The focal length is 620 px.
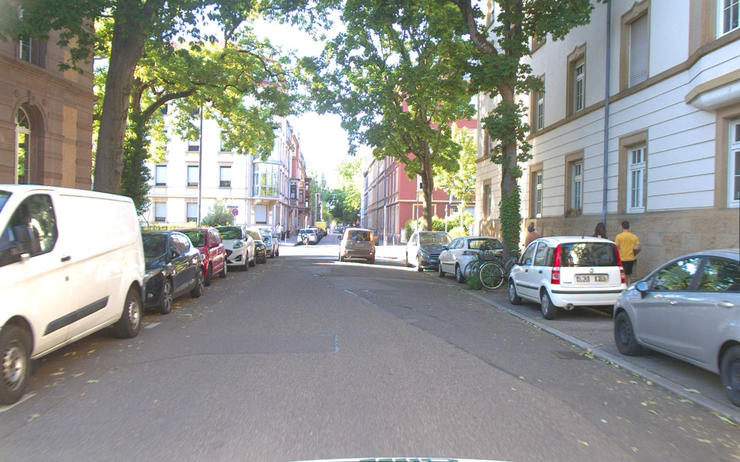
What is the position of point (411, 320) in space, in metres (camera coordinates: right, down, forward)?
(0.60, 1.50, 10.53)

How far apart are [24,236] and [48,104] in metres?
21.1

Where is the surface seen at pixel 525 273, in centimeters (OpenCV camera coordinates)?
(320, 95, 1331)

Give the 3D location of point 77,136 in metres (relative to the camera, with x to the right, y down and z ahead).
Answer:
(-12.70, -3.68, 26.45)

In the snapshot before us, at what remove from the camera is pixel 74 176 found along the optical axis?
26198 millimetres

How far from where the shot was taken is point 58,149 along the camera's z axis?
24651mm

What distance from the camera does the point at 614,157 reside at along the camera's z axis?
56.5ft

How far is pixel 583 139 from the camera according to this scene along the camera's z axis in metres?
19.4

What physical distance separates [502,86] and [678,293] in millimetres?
10108

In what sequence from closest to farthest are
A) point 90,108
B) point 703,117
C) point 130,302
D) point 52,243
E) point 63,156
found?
point 52,243, point 130,302, point 703,117, point 63,156, point 90,108

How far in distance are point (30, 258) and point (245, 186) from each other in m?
55.0

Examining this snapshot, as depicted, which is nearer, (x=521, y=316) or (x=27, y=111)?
(x=521, y=316)

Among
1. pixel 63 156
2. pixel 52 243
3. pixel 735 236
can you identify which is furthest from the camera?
pixel 63 156

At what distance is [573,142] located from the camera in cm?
2020

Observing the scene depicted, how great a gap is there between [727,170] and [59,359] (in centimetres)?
1217

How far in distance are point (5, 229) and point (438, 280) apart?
14550 mm

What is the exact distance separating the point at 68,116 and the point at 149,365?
72.6 ft

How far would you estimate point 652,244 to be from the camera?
15.0 meters

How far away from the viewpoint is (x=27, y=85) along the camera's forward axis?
22672mm

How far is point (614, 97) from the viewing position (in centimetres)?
1702

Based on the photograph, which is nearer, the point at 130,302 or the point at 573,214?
the point at 130,302

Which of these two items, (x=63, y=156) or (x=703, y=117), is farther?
(x=63, y=156)

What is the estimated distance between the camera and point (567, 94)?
20803mm
